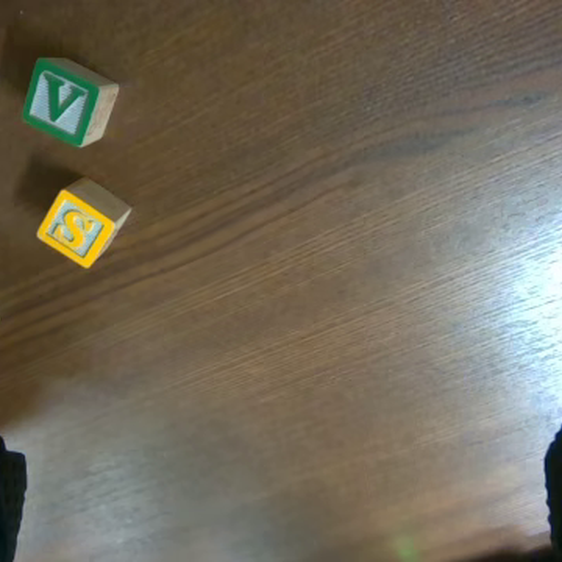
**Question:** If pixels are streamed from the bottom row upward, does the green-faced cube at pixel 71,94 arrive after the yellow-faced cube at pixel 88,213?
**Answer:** yes

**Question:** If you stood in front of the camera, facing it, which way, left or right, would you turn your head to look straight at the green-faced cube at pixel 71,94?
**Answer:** right

